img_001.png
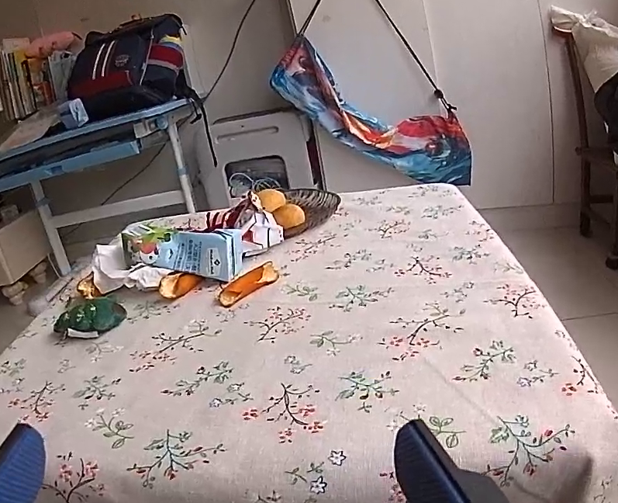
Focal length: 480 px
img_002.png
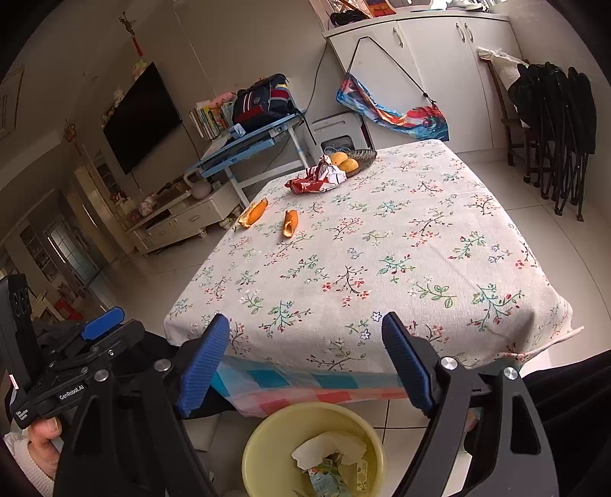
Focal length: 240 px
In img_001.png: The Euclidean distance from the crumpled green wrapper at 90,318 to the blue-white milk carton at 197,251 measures 124 millimetres.
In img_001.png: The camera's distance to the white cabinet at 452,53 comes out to 1337 millimetres.
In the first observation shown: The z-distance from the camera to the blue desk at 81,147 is 1301 millimetres.
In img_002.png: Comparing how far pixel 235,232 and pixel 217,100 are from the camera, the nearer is pixel 235,232.
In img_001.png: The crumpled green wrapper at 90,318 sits 395 millimetres from the camera.
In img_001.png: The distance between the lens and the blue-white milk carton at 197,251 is 462 millimetres.
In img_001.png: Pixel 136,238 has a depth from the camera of 474 millimetres.
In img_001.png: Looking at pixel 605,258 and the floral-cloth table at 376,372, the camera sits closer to the floral-cloth table at 376,372.
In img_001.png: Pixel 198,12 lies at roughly 1512 millimetres from the camera.
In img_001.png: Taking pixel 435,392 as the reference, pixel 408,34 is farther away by 1042 millimetres.
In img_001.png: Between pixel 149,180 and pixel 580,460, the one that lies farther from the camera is pixel 149,180.
